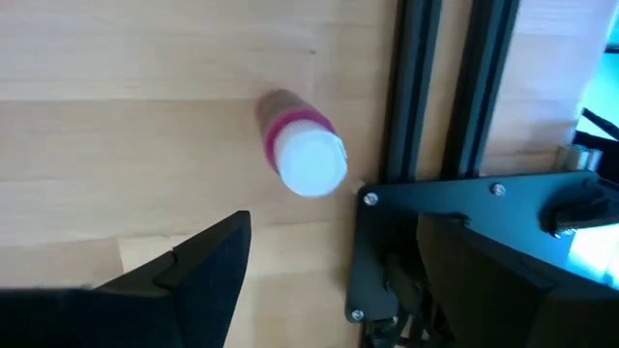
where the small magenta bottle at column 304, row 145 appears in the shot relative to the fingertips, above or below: above
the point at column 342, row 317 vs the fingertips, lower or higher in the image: lower
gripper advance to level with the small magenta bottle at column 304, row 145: 1.8 centimetres
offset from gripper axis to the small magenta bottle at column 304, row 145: 1.2 centimetres left; 2.4 centimetres up
